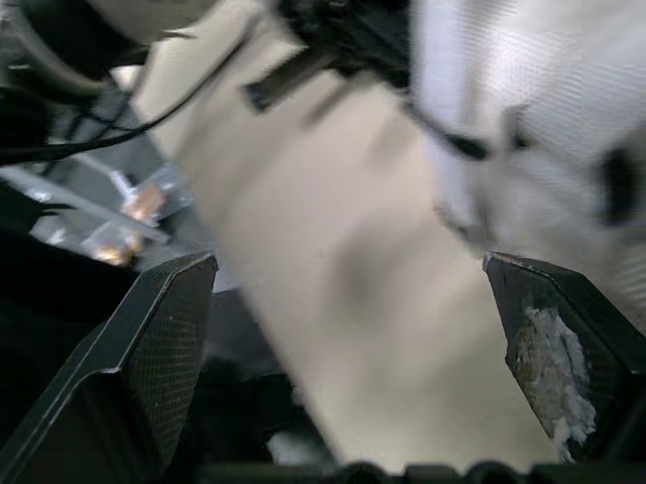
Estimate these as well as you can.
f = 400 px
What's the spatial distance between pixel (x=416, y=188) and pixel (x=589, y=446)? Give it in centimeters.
It's about 12.8cm.

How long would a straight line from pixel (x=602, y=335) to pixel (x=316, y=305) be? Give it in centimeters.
Straight line: 13.3cm.

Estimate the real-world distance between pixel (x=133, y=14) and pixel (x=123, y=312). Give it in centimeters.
It comes to 18.8cm.

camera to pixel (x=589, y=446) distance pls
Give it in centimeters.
Depth: 6.5cm.

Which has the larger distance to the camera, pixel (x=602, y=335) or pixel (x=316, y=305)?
Pixel (x=316, y=305) is farther.

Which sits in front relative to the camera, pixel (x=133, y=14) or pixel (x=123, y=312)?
Pixel (x=123, y=312) sits closer.

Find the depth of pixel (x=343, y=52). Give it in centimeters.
Roughly 17.4cm.

